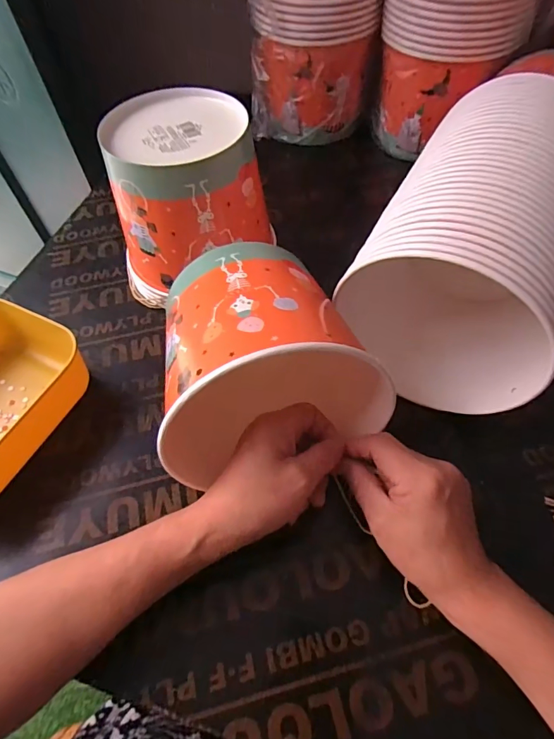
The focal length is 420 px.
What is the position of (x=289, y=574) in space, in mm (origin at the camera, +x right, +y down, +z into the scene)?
(10, 153, 315)

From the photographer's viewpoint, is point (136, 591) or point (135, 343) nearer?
point (136, 591)

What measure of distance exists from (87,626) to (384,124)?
2.182 ft

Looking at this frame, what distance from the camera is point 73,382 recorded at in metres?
0.382

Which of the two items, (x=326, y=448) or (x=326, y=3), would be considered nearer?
(x=326, y=448)

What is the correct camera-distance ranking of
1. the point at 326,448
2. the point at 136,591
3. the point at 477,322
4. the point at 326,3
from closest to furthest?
the point at 136,591
the point at 326,448
the point at 477,322
the point at 326,3

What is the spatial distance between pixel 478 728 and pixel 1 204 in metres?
0.979

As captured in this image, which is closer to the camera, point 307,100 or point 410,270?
point 410,270

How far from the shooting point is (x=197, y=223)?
373mm

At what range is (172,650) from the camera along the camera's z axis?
0.291 metres

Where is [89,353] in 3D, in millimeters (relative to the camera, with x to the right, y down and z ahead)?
(-192, -17, 430)

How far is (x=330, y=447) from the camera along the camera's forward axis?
1.010ft

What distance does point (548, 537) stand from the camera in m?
0.322

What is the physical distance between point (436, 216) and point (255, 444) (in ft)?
0.649

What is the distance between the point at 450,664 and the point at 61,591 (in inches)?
10.11

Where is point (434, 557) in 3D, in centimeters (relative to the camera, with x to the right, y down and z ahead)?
(9.9, 11.7, 26.3)

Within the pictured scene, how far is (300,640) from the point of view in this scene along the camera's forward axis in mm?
293

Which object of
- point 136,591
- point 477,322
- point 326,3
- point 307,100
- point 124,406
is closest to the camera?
point 136,591

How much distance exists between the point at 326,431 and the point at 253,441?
67 mm

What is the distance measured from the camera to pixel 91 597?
0.837 ft

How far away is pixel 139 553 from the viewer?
262 mm

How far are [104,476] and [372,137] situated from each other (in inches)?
23.15

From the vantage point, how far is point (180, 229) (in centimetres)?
37.6
